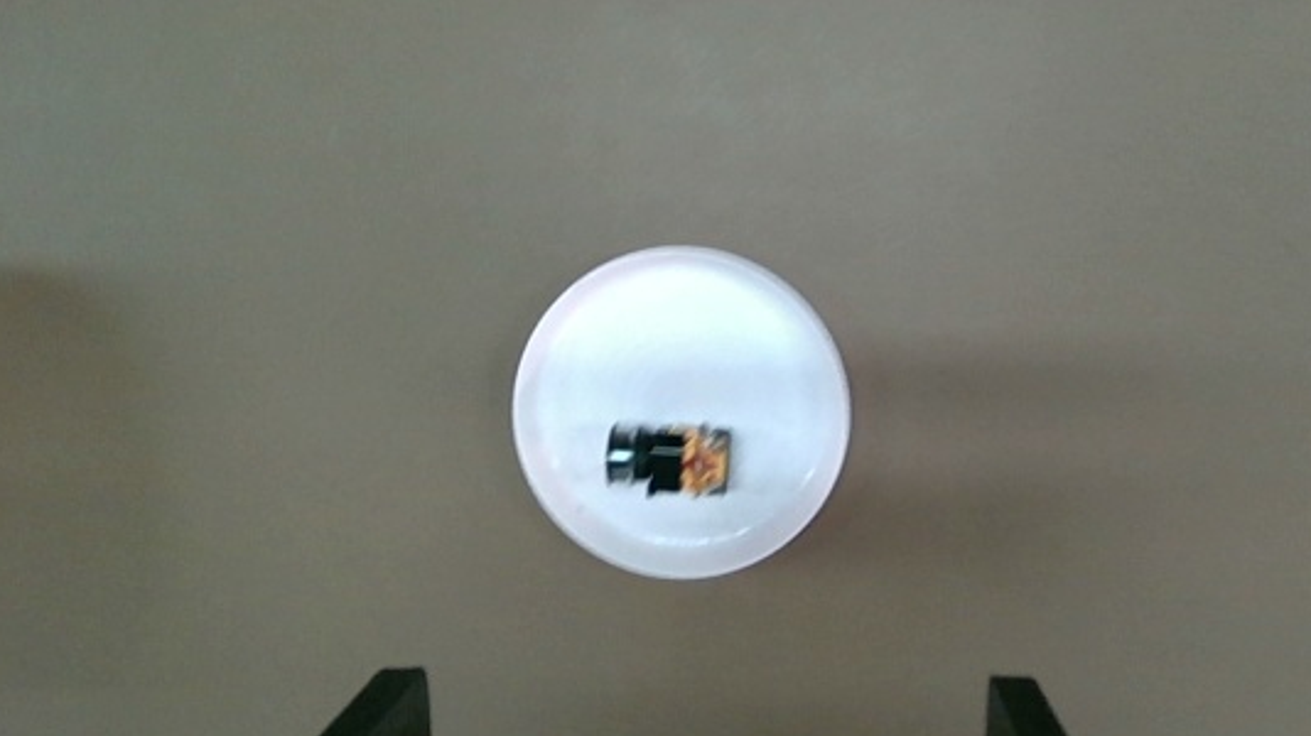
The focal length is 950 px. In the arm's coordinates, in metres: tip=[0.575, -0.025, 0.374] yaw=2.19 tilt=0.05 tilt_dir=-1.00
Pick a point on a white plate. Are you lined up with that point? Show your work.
White plate: pixel (671, 337)
Where the gripper would land: (788, 389)
Offset right in the image ≈ -0.064 m
Offset up in the image ≈ 0.028 m
Image right, in the arm's axes = (cos(yaw), sin(yaw)) = (cos(2.19), sin(2.19)) = (-0.580, 0.814)
Image up, in the arm's axes = (-sin(yaw), cos(yaw)) = (-0.814, -0.580)
Move = offset right · image right + offset up · image up = -0.064 · (-0.580, 0.814) + 0.028 · (-0.814, -0.580) = (0.014, -0.068) m
New position = tip + move = (0.575, -0.025) + (0.014, -0.068) = (0.589, -0.093) m
Distance to move = √(0.014² + (-0.068)²) = 0.069 m
Lined up (within 0.02 m)? 0.069 ≥ 0.02, so no
